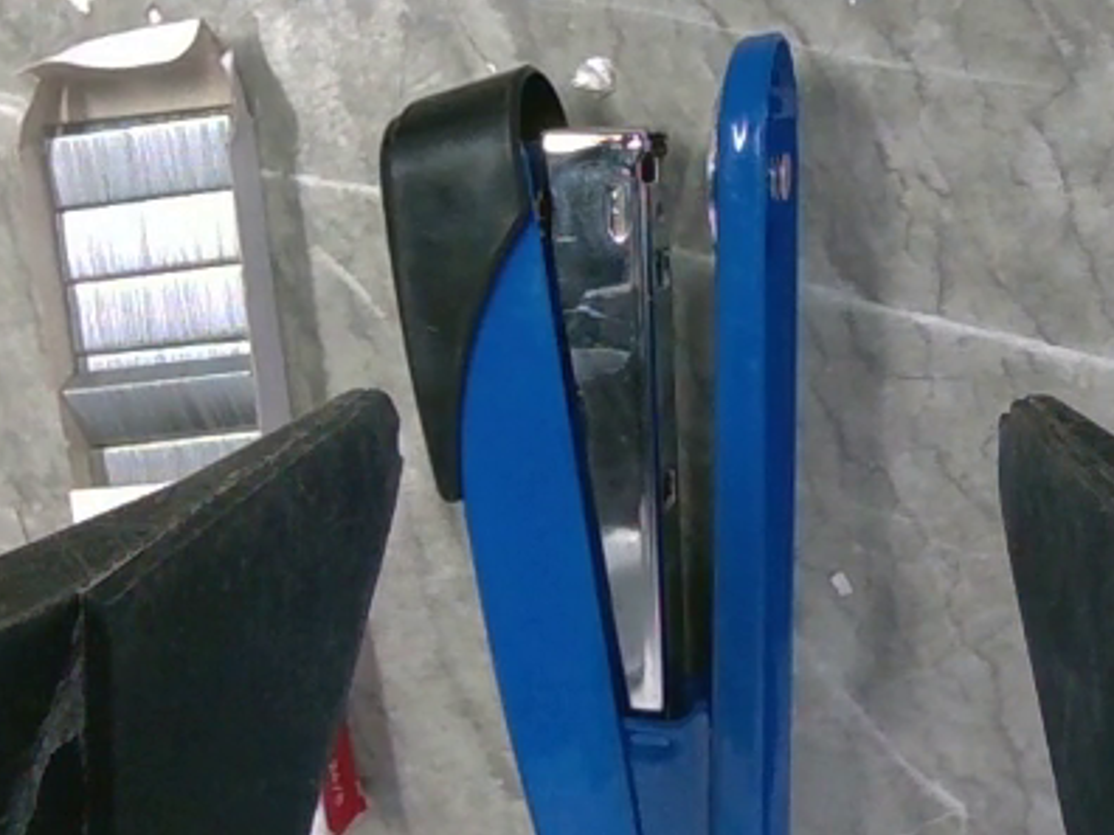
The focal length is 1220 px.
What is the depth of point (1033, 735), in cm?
21.3
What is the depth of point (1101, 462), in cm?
11.4
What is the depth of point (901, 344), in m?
0.209
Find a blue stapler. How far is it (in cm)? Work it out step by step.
Pixel: (634, 572)
Endpoints: (453, 500), (790, 492)
Size in the image = √((790 − 453)² + (500 − 492)²) = 337 px
Actual size ≈ 5.3 cm
Distance = focal length × actual size ÷ size in the image = 1220 × 5.3 ÷ 337 = 19.2 cm
